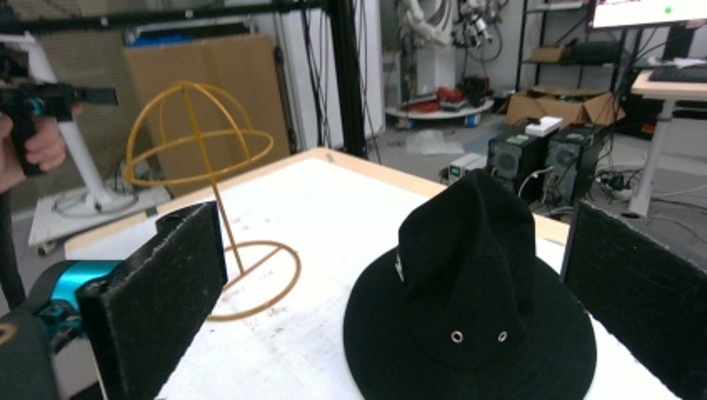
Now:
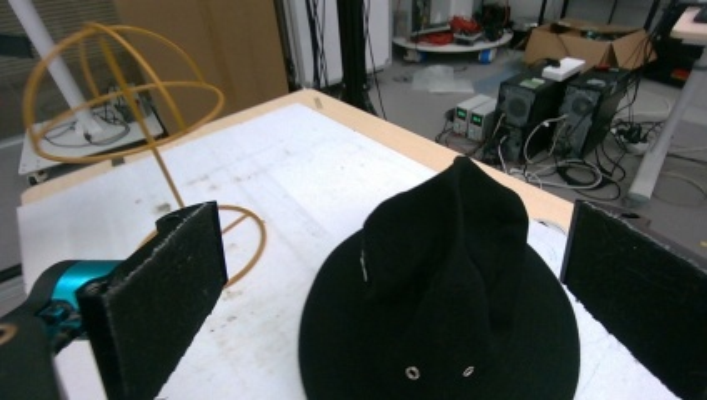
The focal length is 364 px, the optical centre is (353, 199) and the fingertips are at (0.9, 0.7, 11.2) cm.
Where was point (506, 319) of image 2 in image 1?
[527, 304]
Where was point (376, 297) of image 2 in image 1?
[413, 290]
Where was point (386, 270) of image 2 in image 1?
[421, 264]
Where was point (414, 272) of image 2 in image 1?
[447, 259]
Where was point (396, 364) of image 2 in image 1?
[442, 329]
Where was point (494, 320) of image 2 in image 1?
[519, 301]
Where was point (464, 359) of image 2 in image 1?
[498, 324]
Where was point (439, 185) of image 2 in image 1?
[462, 186]
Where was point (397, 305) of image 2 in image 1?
[434, 293]
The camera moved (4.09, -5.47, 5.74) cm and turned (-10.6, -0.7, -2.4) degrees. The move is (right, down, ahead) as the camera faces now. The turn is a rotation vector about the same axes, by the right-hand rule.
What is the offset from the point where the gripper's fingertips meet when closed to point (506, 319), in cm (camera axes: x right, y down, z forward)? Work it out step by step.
In image 1: (527, 304)
Lens distortion: small
Corrected for the turn = (527, 304) rotated by (10.6, 0.7, 2.4) degrees = (523, 241)
Disparity in y = 241 - 319 = -78 px
Pixels from centre = 241 - 199 = 42 px
Depth = (focal length · move down - pixels from centre · move ahead) / disparity = (364 · (-5.47) - 42 · 5.74) / (-78) = (-1991.08 - 241.08) / (-78) = -2232.16 / (-78) = 28.6 cm
Right of the camera = (x - centre x) · depth / focal length = (506 - 353) · 28.6 / 364 = 12.0 cm
Down from the camera = (y - centre y) · depth / focal length = (319 - 199) · 28.6 / 364 = 9.4 cm
From the fingertips = (right, down, depth) - fingertips = (12.0, 9.4, 28.6) - (0.9, 0.7, 11.2) = (11.1, 8.7, 17.4) cm
Between the fingers? no
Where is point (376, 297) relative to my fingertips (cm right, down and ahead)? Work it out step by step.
In image 1: (413, 290)
Lens distortion: small
Corrected for the turn = (413, 290) rotated by (10.6, 0.7, 2.4) degrees = (413, 223)
Disparity in y = 223 - 297 = -74 px
Pixels from centre = 223 - 199 = 24 px
Depth = (focal length · move down - pixels from centre · move ahead) / disparity = (364 · (-5.47) - 24 · 5.74) / (-74) = (-1991.08 - 137.76) / (-74) = -2128.84 / (-74) = 28.8 cm
Right of the camera = (x - centre x) · depth / focal length = (376 - 353) · 28.8 / 364 = 1.8 cm
Down from the camera = (y - centre y) · depth / focal length = (297 - 199) · 28.8 / 364 = 7.8 cm
From the fingertips = (right, down, depth) - fingertips = (1.8, 7.8, 28.8) - (0.9, 0.7, 11.2) = (0.9, 7.1, 17.6) cm
Between the fingers? no
